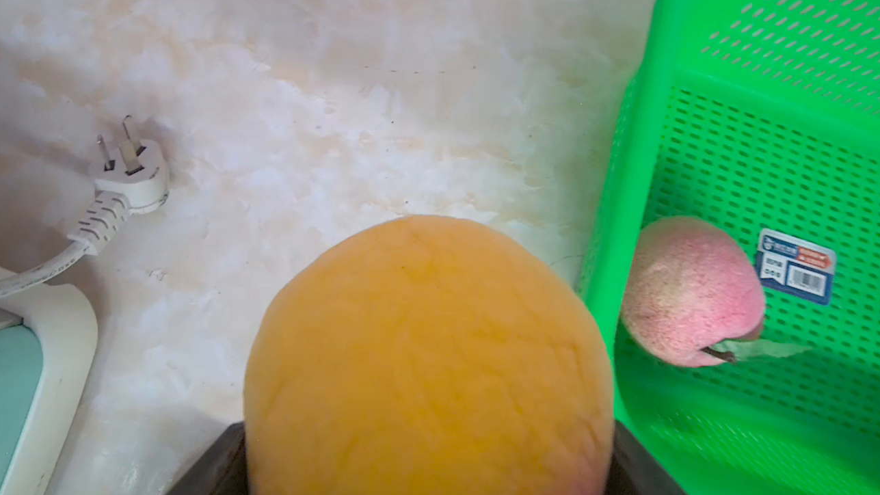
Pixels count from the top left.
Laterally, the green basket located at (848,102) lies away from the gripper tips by 27.7 centimeters right.
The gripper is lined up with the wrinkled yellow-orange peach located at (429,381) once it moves 0.2 centimeters right and 3.1 centimeters up.
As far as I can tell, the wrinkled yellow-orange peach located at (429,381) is 7.2 centimeters from the camera.
